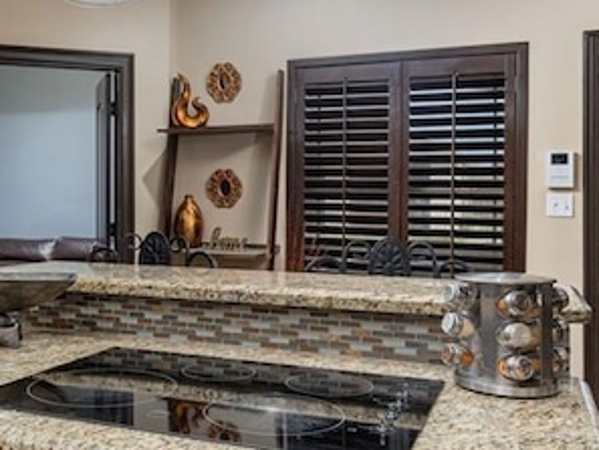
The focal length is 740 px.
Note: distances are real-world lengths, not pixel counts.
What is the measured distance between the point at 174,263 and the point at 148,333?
2.61 m

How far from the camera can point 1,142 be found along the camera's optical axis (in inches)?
261

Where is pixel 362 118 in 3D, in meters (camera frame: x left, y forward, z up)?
(-0.33, 4.10, 0.58)

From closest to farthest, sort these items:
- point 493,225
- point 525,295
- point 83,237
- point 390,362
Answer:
point 525,295 → point 390,362 → point 493,225 → point 83,237

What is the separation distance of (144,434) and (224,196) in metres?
3.28

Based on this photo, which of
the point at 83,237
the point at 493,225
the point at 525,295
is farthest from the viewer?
the point at 83,237

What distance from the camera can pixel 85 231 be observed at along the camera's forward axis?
21.5 feet

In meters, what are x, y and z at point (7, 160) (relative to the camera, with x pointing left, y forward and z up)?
(2.73, 6.63, 0.60)

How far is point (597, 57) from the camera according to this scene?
3.74 metres

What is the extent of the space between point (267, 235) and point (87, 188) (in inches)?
111

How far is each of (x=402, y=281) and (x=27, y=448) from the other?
1.17 metres

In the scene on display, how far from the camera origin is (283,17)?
422cm

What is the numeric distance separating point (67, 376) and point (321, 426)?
580 millimetres

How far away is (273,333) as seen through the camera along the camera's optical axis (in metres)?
1.84

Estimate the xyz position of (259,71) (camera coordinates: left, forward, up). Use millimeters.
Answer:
(239, 4282, 890)

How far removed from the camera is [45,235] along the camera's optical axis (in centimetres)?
658

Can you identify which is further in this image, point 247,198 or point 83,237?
point 83,237

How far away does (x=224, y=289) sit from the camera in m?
1.81

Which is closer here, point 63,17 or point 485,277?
point 485,277

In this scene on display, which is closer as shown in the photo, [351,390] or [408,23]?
[351,390]

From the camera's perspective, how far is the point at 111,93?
432 cm

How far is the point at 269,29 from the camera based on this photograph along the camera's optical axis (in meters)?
4.25

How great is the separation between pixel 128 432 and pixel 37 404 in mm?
240
